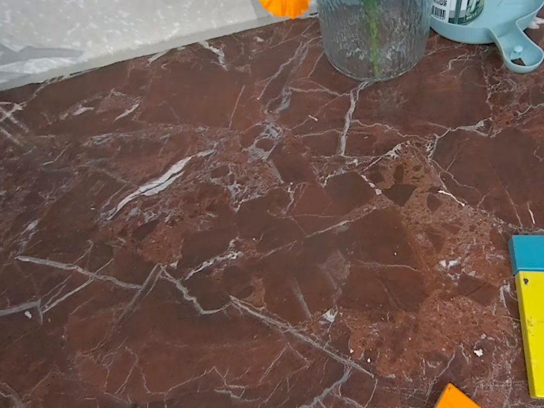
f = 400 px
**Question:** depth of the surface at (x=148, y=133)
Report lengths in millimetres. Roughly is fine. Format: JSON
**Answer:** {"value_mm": 483}

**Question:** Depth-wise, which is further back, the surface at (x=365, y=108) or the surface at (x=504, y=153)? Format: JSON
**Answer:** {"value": "surface at (x=365, y=108)"}

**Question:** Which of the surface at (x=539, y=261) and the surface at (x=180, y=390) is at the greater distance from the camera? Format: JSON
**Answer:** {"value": "surface at (x=180, y=390)"}

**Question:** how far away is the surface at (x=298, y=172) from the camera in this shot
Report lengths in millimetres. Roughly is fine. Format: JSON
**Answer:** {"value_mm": 412}

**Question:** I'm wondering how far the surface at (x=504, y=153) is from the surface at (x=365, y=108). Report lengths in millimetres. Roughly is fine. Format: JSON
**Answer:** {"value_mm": 151}

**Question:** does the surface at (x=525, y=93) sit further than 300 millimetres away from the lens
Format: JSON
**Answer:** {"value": true}

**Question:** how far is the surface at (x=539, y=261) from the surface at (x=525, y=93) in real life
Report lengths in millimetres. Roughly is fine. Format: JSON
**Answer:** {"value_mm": 184}

